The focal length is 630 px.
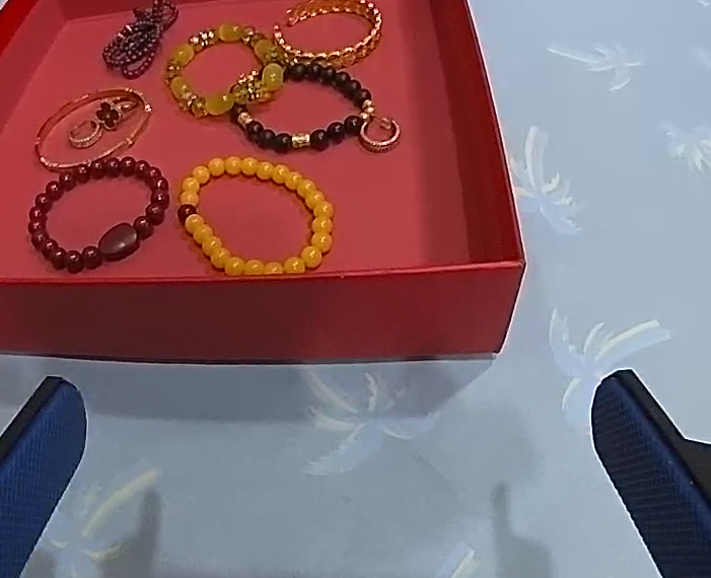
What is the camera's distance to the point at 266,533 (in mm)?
179

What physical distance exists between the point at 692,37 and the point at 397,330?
10.16 inches

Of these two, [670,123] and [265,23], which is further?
[265,23]

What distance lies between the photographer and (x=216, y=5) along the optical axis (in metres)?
0.335

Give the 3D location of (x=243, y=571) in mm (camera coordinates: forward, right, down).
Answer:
(173, -32, 85)

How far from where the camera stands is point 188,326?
187 mm

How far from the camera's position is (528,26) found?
0.306 metres

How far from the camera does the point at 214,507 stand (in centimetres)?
18.4

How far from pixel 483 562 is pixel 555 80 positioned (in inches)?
8.59

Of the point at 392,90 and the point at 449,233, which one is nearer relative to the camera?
the point at 449,233

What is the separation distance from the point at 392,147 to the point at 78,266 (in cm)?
13.8

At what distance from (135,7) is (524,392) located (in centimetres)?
31.1

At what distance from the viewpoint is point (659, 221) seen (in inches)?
9.10

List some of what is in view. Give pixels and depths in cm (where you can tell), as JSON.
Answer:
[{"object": "orange bead bracelet", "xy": [256, 215]}, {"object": "dark red bead bracelet", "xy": [100, 213]}, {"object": "red tray", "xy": [185, 314], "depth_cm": 18.2}]

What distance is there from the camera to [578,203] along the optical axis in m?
0.239

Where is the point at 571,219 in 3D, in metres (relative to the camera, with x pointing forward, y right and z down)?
(0.235, 0.084, -0.026)

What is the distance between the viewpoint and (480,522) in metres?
0.177
